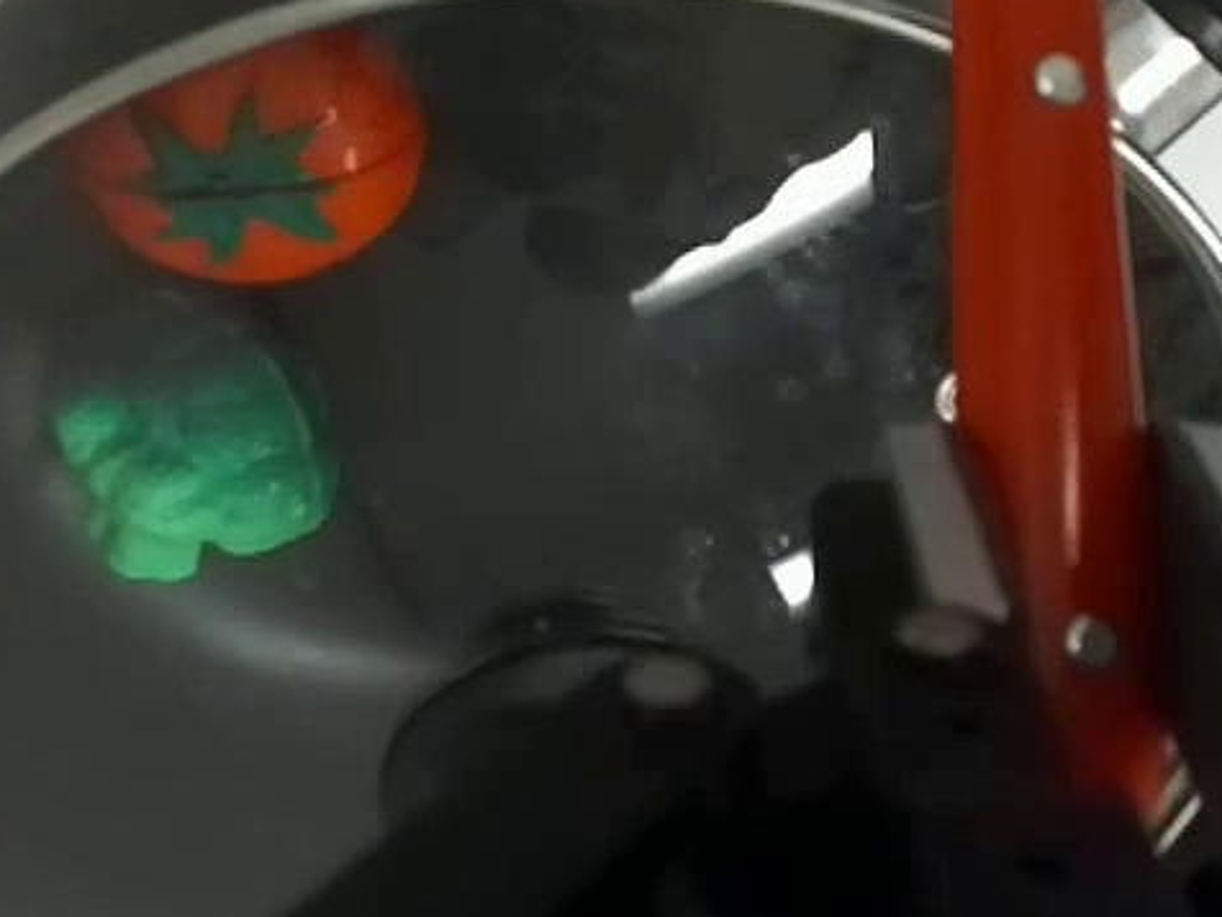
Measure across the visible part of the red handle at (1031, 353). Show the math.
True size ≈ 1.6 cm
Opposite edges: (955, 362), (1134, 343)
Apparent size = √((1134 − 955)² + (362 − 343)²) = 180 px
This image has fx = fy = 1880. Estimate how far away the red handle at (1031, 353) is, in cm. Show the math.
Depth = focal length × true size ÷ apparent size = 1880 × 1.6 ÷ 180 = 16.7 cm
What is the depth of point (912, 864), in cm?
10.2
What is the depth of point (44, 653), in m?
0.354
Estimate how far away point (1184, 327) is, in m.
0.288
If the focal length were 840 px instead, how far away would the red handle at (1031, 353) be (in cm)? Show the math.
Depth = focal length × true size ÷ apparent size = 840 × 1.6 ÷ 180 = 7.5 cm
